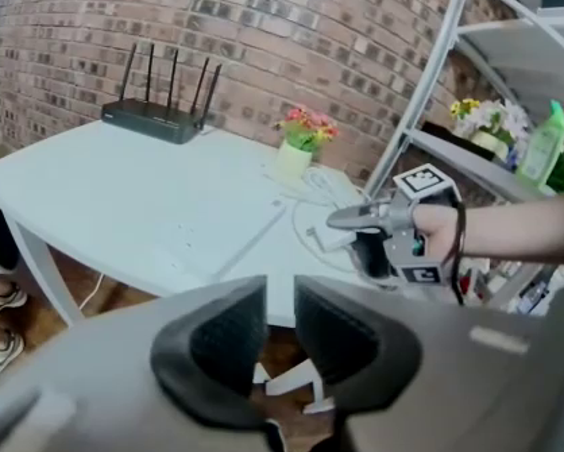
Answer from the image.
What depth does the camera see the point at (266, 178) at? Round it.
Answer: approximately 48 cm
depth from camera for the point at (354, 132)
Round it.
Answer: approximately 67 cm
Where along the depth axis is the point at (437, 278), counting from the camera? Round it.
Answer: approximately 22 cm
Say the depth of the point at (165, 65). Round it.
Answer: approximately 48 cm
